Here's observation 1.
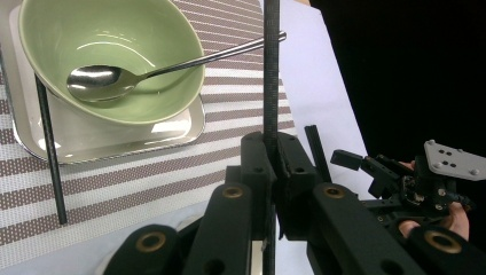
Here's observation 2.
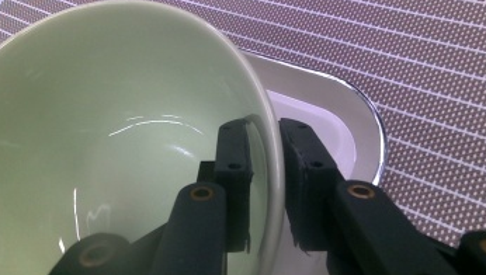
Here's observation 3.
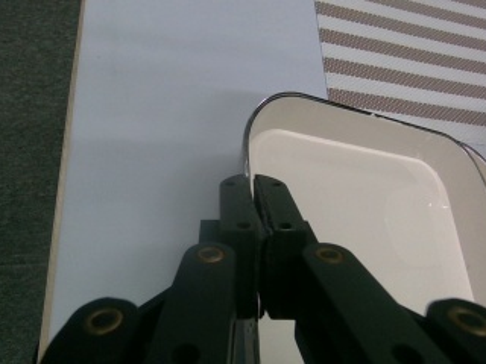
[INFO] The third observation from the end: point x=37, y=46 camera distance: 0.157 m
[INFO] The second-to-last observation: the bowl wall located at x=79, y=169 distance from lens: 0.144 m
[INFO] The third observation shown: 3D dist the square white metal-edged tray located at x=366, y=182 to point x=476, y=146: 0.100 m
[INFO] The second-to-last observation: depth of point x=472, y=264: 0.055 m
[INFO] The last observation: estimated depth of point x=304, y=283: 0.073 m
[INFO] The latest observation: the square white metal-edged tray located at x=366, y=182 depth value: 0.191 m
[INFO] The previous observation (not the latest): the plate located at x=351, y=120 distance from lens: 0.127 m
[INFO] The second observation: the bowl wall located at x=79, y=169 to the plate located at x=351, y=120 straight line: 0.127 m
